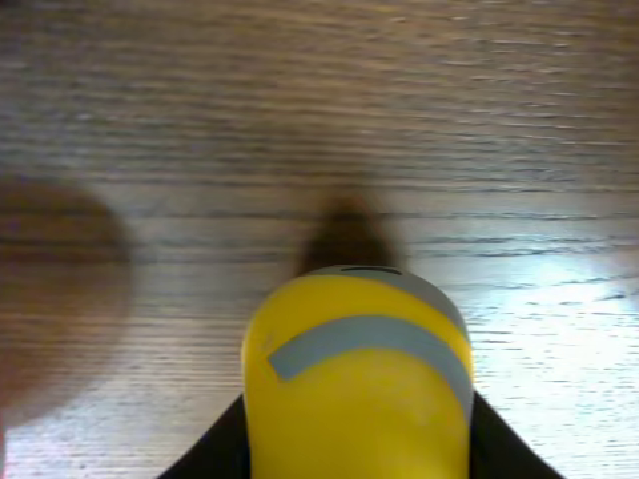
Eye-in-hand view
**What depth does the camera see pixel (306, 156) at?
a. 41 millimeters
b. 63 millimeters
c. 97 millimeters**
c

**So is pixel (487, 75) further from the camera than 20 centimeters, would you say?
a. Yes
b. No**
b

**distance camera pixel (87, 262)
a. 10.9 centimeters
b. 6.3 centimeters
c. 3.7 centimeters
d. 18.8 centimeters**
a

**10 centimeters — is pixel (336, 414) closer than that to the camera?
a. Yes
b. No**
a

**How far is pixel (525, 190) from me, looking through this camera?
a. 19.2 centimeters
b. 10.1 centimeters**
b

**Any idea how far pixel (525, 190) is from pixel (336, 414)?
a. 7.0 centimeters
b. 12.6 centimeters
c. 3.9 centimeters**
a

